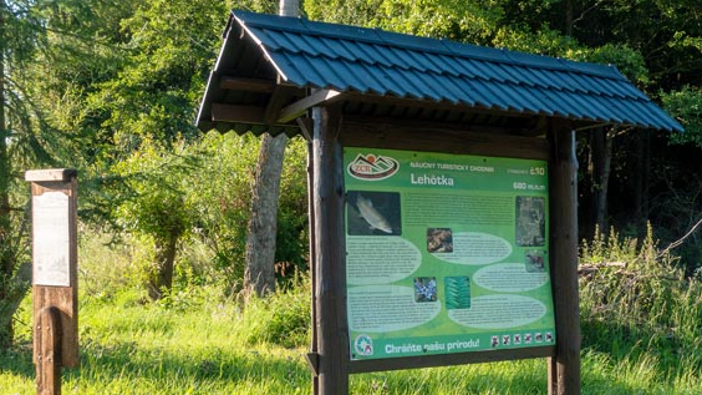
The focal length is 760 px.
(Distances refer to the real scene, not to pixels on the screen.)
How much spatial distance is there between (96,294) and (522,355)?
37.8 feet

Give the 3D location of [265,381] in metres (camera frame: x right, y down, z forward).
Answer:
(-0.74, 1.61, 6.64)

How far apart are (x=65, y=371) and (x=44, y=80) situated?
15.3 ft

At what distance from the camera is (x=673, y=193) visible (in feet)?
61.8

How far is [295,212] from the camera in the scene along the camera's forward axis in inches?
569

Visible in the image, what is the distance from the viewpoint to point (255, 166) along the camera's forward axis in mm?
13049

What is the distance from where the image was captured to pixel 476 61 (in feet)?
13.9

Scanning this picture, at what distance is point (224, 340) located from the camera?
9020mm

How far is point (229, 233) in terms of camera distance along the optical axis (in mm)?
13417

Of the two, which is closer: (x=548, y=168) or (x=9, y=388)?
(x=548, y=168)

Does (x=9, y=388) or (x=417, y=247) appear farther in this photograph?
(x=9, y=388)

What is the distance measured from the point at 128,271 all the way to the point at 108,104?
5572 mm

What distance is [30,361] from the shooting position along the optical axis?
7.75m

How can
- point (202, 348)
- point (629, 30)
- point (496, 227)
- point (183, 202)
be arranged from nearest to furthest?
point (496, 227)
point (202, 348)
point (183, 202)
point (629, 30)

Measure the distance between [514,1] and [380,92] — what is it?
52.7 ft

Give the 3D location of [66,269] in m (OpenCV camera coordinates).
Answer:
(-1.71, 0.44, 4.75)

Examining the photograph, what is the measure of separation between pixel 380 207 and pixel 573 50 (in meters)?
13.8

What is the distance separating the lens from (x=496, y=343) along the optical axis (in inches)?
159

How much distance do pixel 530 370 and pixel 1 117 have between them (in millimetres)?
6393

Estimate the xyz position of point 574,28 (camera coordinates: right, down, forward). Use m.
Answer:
(5.51, -4.16, 18.71)

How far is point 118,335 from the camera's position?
935cm

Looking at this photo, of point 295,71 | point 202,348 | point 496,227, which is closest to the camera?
point 295,71

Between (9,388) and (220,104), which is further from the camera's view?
(9,388)
